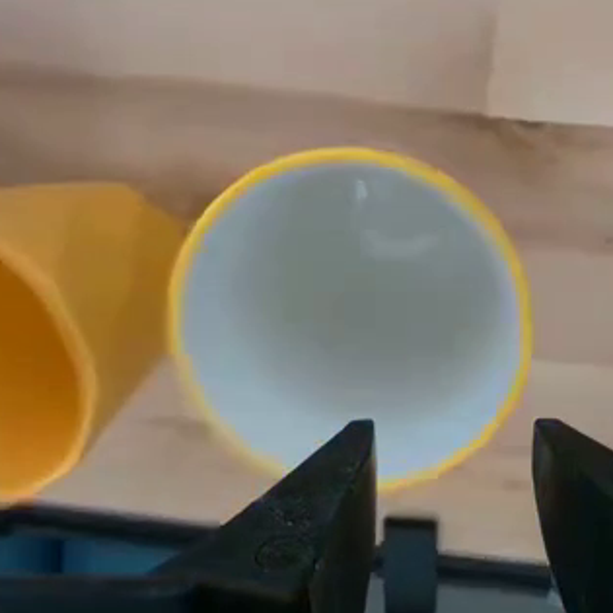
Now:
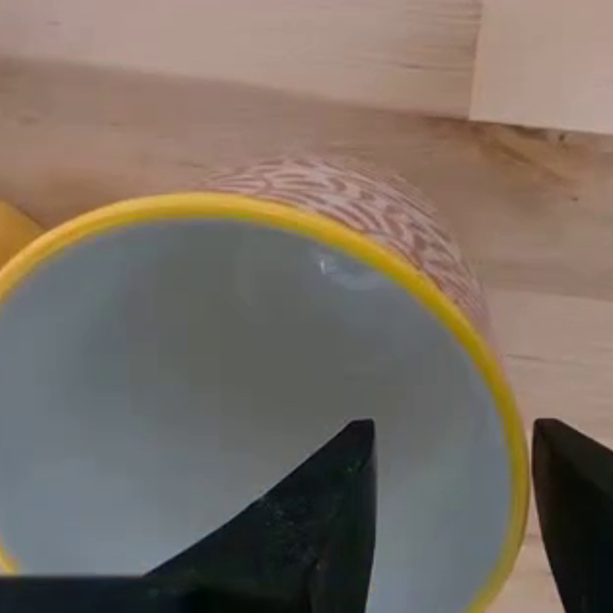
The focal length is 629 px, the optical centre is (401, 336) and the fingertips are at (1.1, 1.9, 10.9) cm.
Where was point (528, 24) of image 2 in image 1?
[527, 44]
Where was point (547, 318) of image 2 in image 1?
[551, 268]
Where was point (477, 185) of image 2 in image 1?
[495, 167]
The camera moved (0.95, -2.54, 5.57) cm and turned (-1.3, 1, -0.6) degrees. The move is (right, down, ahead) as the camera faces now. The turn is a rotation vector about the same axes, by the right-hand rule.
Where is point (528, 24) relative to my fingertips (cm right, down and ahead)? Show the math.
Match in image 1: (527, 44)
Lens distortion: small
Corrected for the turn = (527, 44) rotated by (1.3, -1, 0.6) degrees = (520, 29)
Disparity in x = 520 − 528 = -8 px, too small to triangulate
Depth ≈ 15.3 cm
Right of the camera = (x − centre x) × depth / focal length = (528 − 401) × 15.3 / 629 = 3.1 cm
Down from the camera = (y − centre y) × depth / focal length = (24 − 336) × 15.3 / 629 = -7.6 cm
From the fingertips = (right, down, depth) − fingertips = (3.1, -7.6, 15.3) − (1.1, 1.9, 10.9) = (2.0, -9.5, 4.4) cm
Would closing now pinch that exact spot? no
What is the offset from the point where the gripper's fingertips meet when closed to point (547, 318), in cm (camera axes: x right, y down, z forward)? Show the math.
Match in image 1: (551, 268)
Lens distortion: small
Corrected for the turn = (551, 268) rotated by (1.3, -1, 0.6) degrees = (541, 255)
Disparity in y = 255 − 318 = -63 px
Pixels from centre = 255 − 336 = -81 px
Depth = (focal length × move down − pixels from centre × move ahead) / disparity = (629 × (-2.54) − (-81) × 5.57) / (-63) = (-1597.66 − (-451.17)) / (-63) = -1146.49 / (-63) = 18.2 cm
Right of the camera = (x − centre x) × depth / focal length = (547 − 401) × 18.2 / 629 = 4.2 cm
Down from the camera = (y − centre y) × depth / focal length = (318 − 336) × 18.2 / 629 = -0.5 cm
From the fingertips = (right, down, depth) − fingertips = (4.2, -0.5, 18.2) − (1.1, 1.9, 10.9) = (3.1, -2.4, 7.3) cm
Would closing now pinch that exact spot? no
